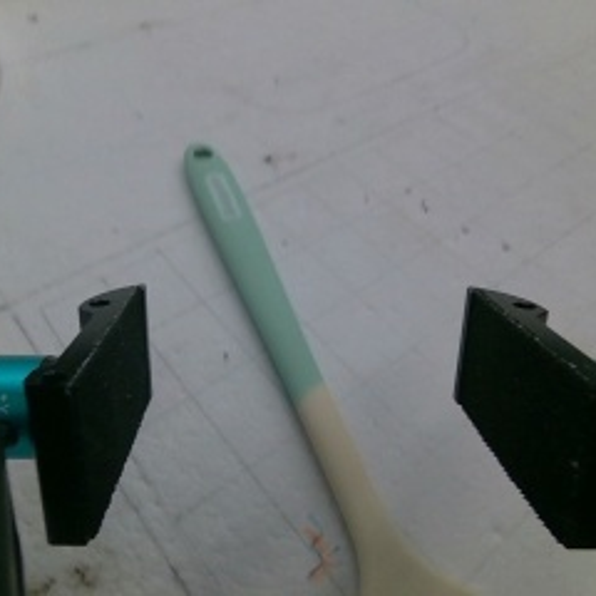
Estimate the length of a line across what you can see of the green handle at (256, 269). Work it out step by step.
True size ≈ 1.3 cm
Opposite edges: (234, 280), (272, 262)
Apparent size = √((272 − 234)² + (280 − 262)²) = 42 px
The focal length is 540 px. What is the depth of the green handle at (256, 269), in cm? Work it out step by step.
Depth = focal length × true size ÷ apparent size = 540 × 1.3 ÷ 42 = 16.7 cm
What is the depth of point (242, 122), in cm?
21.7
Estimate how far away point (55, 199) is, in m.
0.180
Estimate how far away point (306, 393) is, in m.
0.136
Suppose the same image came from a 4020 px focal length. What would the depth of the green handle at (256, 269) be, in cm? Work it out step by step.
Depth = focal length × true size ÷ apparent size = 4020 × 1.3 ÷ 42 = 124.4 cm
